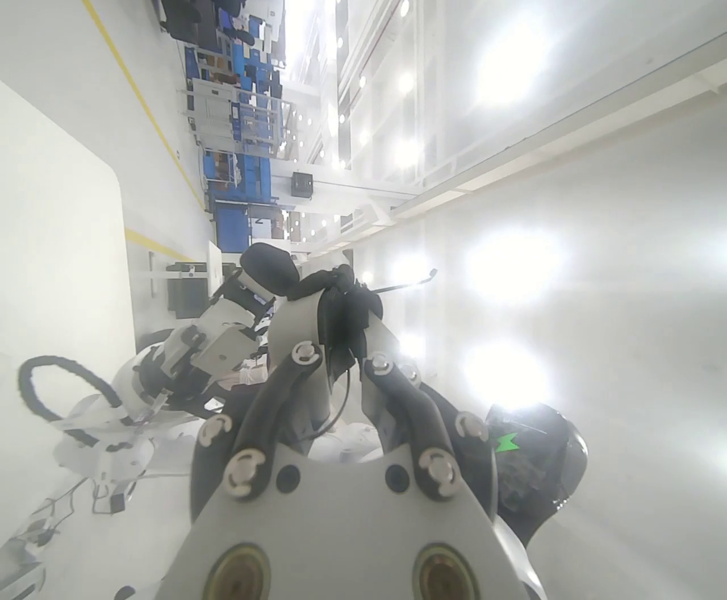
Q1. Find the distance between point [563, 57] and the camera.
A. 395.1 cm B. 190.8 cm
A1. B.

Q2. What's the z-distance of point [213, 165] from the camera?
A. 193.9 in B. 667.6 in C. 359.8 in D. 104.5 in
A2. A.

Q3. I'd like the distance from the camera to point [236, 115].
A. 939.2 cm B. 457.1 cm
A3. B.

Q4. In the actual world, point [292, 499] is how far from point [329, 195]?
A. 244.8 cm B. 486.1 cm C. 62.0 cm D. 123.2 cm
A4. B.

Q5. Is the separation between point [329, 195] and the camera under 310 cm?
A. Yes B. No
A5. B.

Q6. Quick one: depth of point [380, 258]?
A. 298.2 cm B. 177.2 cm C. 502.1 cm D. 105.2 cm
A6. C.

